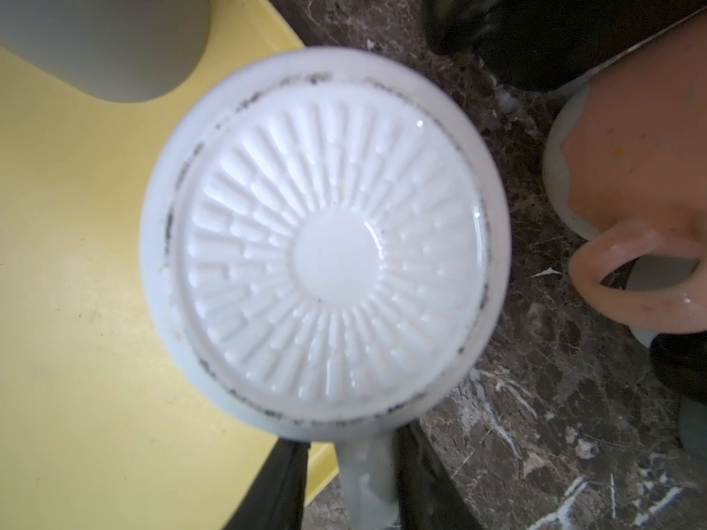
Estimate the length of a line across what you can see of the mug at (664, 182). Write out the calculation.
Real span ≈ 9.9 cm
Edge pixels: (664, 36), (664, 332)
Apparent span = 332 - 36 = 296 px
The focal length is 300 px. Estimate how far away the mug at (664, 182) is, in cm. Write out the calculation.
Depth = focal length × real span / apparent span = 300 × 9.9 / 296 = 10.0 cm
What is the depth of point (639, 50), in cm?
12.2
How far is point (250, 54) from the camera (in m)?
0.142
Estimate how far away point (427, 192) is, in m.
0.069
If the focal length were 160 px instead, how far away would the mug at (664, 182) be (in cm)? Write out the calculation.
Depth = focal length × real span / apparent span = 160 × 9.9 / 296 = 5.4 cm
